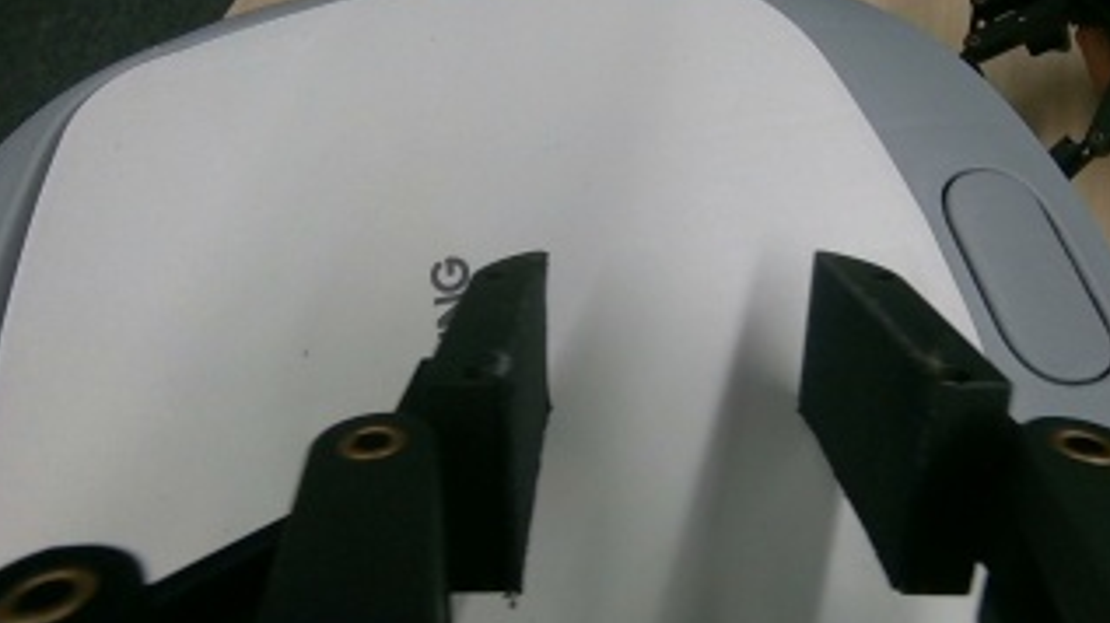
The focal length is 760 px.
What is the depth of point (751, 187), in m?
0.136
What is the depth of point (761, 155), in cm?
13.9
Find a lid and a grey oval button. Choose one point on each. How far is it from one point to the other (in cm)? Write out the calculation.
Lid: pixel (306, 197), depth ~ 13.7 cm
Grey oval button: pixel (1027, 271), depth ~ 13.0 cm
Difference across the image ~ 12.7 cm
Depth difference = 13.7 - 13.0 = 0.7 cm
Total distance = sqrt(difference across the image**2 + depth difference**2) = sqrt(12.7**2 + 0.7**2) = 12.7 cm
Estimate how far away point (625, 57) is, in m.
0.150
